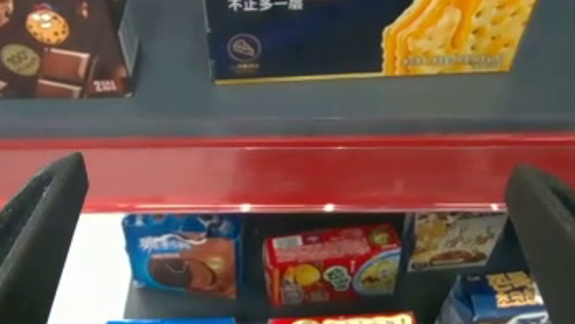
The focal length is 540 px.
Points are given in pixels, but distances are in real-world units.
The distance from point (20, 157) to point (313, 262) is 36.3 centimetres.
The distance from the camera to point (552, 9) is 32.6 centimetres.
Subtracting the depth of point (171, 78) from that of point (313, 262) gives 27.9 centimetres.
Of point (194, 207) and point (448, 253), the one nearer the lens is point (194, 207).
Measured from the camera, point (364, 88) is 27.4 centimetres away.
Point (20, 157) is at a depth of 25.6 centimetres.
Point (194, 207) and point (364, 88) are 10.4 centimetres apart.
